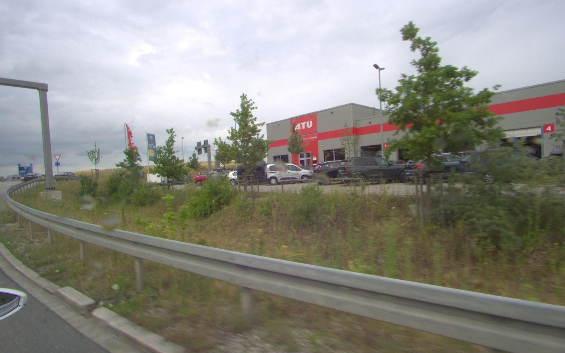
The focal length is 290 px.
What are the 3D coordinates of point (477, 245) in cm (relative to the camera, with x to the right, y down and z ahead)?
(477, 149, 707)

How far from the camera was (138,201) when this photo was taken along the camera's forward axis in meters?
26.1

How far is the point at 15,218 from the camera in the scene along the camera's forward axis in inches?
394

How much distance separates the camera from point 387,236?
8684mm

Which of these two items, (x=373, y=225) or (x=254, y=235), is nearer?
(x=373, y=225)

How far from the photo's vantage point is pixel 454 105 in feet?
25.4

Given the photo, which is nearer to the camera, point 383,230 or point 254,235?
point 383,230

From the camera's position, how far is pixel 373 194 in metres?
12.0

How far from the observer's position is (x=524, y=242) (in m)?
7.27

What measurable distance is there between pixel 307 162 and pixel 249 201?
2870 cm

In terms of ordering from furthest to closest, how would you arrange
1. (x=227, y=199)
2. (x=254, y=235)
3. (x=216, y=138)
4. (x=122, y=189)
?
(x=122, y=189) > (x=227, y=199) > (x=216, y=138) > (x=254, y=235)

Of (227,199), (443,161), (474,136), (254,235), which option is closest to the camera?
(474,136)

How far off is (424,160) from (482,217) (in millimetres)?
2206

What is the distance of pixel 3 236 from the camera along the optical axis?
735cm

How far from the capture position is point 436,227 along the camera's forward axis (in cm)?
759

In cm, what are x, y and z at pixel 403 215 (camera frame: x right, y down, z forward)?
(423, 113, 1010)

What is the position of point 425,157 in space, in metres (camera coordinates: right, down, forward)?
(4.42, -0.73, 8.99)

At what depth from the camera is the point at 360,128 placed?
38.3m

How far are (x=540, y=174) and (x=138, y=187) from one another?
29992 mm

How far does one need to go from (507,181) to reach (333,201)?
214 inches

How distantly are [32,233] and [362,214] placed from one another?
1041 cm

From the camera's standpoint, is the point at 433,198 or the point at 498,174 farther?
the point at 433,198

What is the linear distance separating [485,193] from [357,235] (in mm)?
3882
